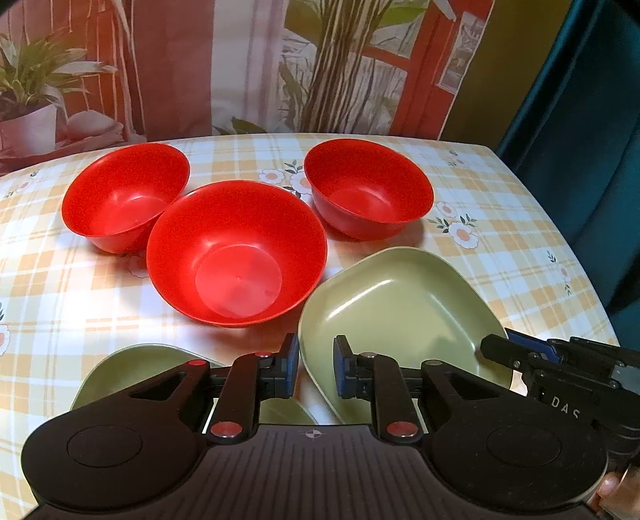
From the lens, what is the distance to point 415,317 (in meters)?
0.22

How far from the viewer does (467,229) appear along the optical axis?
0.32 meters

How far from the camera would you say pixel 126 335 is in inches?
7.39

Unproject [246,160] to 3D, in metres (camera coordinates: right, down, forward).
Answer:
(-0.078, -0.127, 0.323)

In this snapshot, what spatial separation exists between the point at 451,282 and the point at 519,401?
0.18 m

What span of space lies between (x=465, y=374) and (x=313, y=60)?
42.9 centimetres

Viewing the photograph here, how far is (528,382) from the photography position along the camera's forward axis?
0.472ft

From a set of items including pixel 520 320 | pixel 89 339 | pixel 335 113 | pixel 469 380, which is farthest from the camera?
pixel 335 113

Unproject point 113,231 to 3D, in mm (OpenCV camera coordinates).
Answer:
(-185, -36, 230)

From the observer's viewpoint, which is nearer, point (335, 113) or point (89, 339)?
point (89, 339)

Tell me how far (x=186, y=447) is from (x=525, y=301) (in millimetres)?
339

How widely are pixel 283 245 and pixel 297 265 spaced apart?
0.02m

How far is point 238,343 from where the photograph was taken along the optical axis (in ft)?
0.66

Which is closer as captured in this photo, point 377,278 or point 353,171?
point 377,278

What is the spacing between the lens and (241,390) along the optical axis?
0.255 feet

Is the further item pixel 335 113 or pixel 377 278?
pixel 335 113

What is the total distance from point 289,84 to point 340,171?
20.3 centimetres

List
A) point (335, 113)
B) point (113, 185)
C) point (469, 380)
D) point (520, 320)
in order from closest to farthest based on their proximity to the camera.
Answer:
point (469, 380)
point (113, 185)
point (520, 320)
point (335, 113)

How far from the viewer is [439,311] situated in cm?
22.9

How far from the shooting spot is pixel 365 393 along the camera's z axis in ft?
0.33

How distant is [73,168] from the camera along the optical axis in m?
0.28

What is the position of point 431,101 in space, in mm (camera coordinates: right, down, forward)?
(200, -288, 422)

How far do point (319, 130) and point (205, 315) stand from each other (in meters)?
0.38
